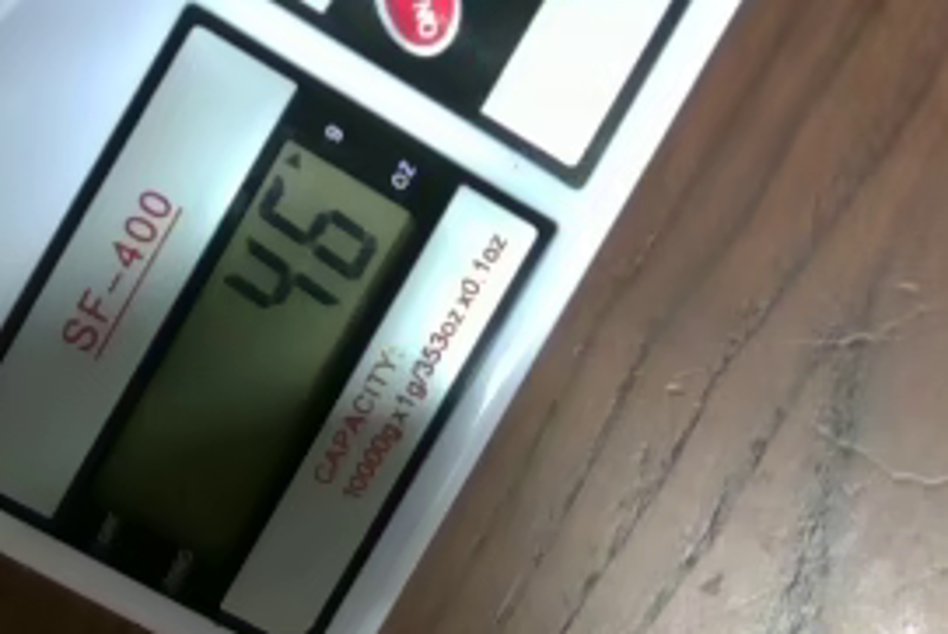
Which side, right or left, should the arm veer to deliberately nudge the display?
left
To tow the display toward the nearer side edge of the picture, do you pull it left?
yes
